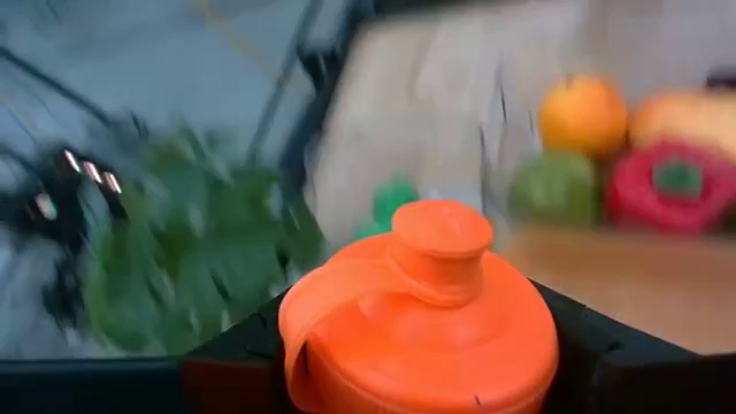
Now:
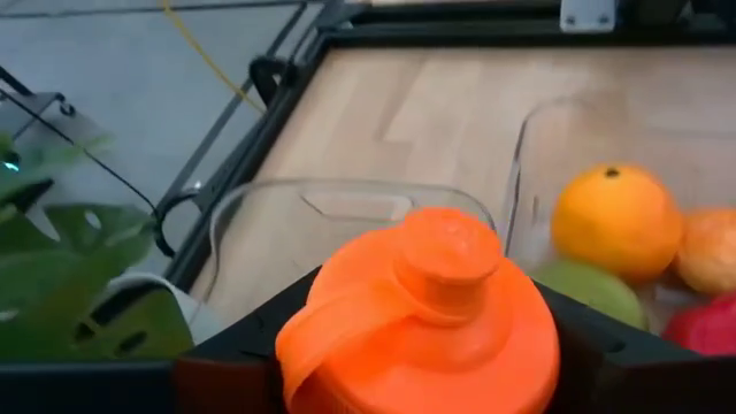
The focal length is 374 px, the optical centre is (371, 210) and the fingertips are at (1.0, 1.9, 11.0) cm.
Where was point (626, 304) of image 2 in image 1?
[582, 172]
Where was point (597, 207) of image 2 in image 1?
[561, 111]
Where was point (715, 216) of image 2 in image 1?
[650, 104]
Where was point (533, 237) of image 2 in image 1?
[532, 136]
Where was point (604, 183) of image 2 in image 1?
[565, 94]
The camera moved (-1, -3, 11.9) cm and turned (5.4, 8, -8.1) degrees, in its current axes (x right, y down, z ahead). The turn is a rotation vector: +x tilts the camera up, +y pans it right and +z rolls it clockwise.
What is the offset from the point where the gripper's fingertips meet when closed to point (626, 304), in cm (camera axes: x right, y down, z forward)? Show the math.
In image 1: (582, 172)
Lens distortion: small
With the camera's turn undone = (582, 172) rotated by (-5.4, -8, 8.1) degrees = (518, 233)
Parallax in x = 518 - 626 = -108 px
Pixels from centre = 518 - 371 = 147 px
Depth = (focal length · move right - pixels from centre · move ahead) / parallax = (374 · (-1) - 147 · 11.9) / (-108) = (-374 - 1749.3) / (-108) = -2123.3 / (-108) = 19.7 cm
Right of the camera ≈ 13.7 cm
Down from the camera ≈ 5.0 cm
Offset = (right, down, depth) - fingertips = (13.7, 5.0, 19.7) - (1.0, 1.9, 11.0) = (12.7, 3.1, 8.7) cm
Between the fingers? no
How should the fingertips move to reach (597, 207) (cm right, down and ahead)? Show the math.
In image 1: (561, 111)
Lens distortion: small
With the camera's turn undone = (561, 111) rotated by (-5.4, -8, 8.1) degrees = (505, 174)
Parallax in x = 505 - 597 = -92 px
Pixels from centre = 505 - 371 = 134 px
Depth = (focal length · move right - pixels from centre · move ahead) / parallax = (374 · (-1) - 134 · 11.9) / (-92) = (-374 - 1594.6) / (-92) = -1968.6 / (-92) = 21.4 cm
Right of the camera = (x - centre x) · depth / focal length = (597 - 371) · 21.4 / 374 = 12.9 cm
Down from the camera = (y - centre y) · depth / focal length = (207 - 210) · 21.4 / 374 = -0.2 cm
Offset = (right, down, depth) - fingertips = (12.9, -0.2, 21.4) - (1.0, 1.9, 11.0) = (11.9, -2.1, 10.4) cm
Between the fingers? no
